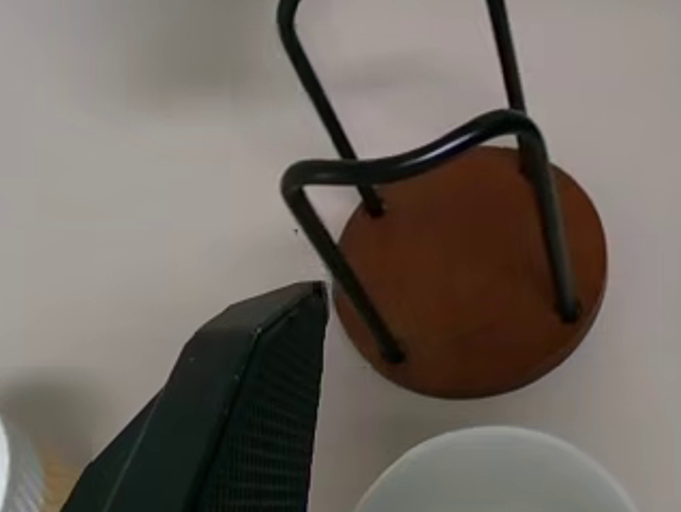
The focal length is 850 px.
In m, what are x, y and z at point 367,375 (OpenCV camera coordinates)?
(0.010, 0.040, 0.285)

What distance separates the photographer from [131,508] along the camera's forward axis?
6.6 cm

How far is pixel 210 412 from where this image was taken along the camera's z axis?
0.073 metres

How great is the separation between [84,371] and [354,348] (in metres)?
0.108

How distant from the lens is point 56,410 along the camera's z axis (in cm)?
32.6

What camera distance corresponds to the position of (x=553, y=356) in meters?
0.268

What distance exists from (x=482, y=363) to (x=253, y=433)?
205mm

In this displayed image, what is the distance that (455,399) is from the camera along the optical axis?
27.6cm

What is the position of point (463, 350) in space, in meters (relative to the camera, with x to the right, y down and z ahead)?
(0.041, 0.031, 0.278)

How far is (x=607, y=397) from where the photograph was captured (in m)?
0.266

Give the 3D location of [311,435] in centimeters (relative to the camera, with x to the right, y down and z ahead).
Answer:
(-0.3, 2.0, 9.9)

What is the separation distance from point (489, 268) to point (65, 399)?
164 mm

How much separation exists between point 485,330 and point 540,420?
34mm

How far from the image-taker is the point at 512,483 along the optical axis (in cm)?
20.3

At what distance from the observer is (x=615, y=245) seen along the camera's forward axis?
11.49 inches

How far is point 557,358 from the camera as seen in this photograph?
270 millimetres
